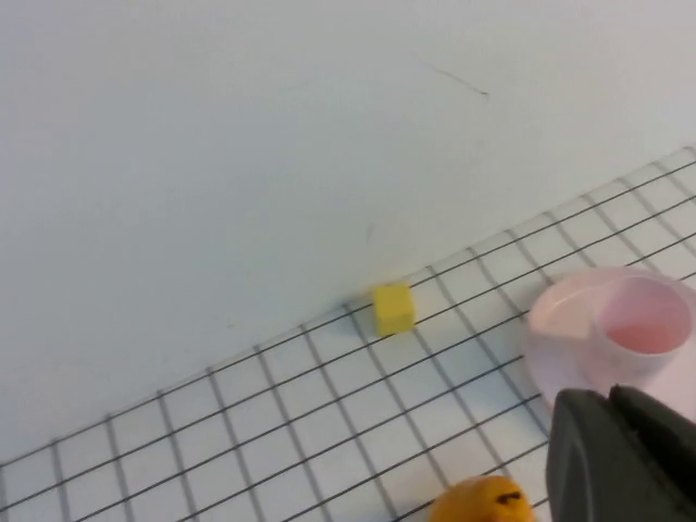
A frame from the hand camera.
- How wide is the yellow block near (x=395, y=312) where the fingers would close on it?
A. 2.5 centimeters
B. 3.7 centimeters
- B
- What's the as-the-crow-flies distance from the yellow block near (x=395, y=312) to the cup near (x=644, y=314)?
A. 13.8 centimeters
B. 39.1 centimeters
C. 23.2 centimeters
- C
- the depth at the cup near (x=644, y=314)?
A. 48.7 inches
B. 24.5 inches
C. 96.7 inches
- B
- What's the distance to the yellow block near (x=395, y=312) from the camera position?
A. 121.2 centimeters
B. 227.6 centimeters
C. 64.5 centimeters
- C
